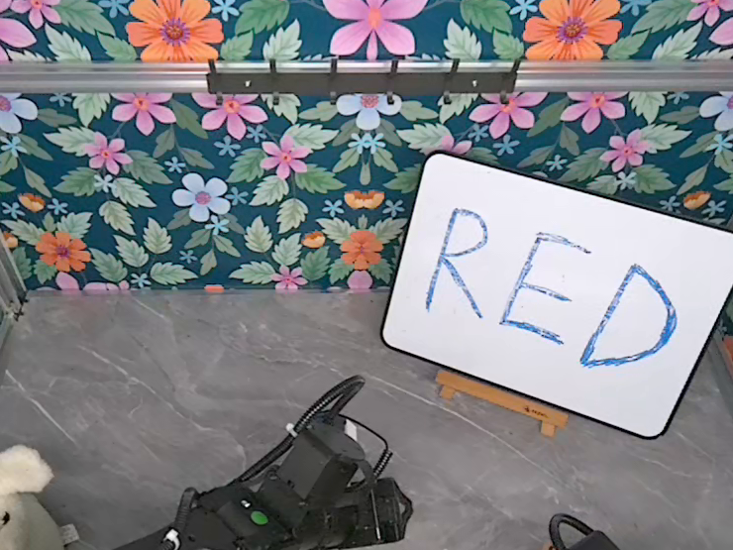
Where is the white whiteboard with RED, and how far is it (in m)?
(613, 333), 0.951 m
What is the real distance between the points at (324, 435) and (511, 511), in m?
0.417
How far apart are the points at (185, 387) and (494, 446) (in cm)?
46.8
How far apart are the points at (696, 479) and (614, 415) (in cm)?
16.1
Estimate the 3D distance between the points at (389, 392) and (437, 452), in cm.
12.1
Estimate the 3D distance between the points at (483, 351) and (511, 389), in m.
0.071
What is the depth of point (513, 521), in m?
0.969
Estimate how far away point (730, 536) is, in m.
0.956
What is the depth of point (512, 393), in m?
1.035
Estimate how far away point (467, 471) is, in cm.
101.5
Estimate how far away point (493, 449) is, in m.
1.040
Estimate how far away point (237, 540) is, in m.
0.586
